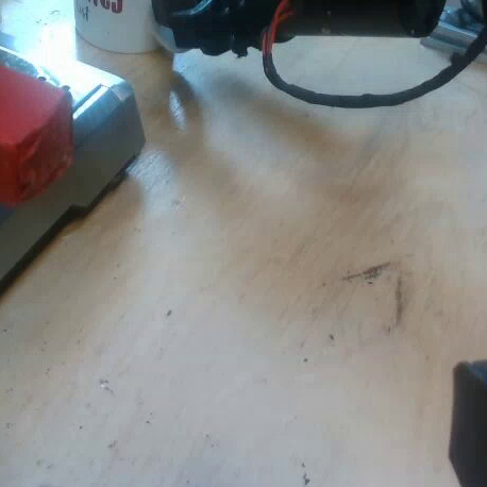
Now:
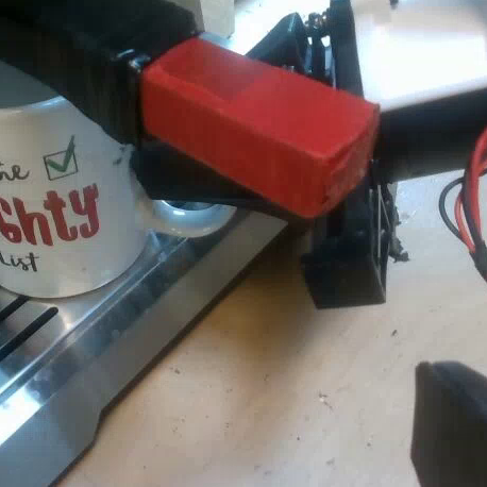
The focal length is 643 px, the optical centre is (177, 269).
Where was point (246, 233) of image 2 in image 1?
[15, 227]
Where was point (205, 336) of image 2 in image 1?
out of view
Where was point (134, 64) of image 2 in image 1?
out of view
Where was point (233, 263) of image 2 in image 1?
[4, 258]
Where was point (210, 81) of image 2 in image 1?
out of view
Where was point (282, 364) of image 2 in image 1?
[63, 356]
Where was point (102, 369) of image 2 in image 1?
out of view
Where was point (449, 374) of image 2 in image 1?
on the gripper
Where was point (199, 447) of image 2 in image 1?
out of view
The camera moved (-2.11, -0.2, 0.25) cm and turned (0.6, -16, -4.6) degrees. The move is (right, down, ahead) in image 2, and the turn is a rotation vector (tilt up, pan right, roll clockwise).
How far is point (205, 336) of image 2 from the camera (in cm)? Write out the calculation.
Match in image 1: out of view, so can't triangulate
Depth ~ 32.5 cm
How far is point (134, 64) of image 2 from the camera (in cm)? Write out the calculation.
Match in image 1: out of view, so can't triangulate
Depth ~ 13.4 cm
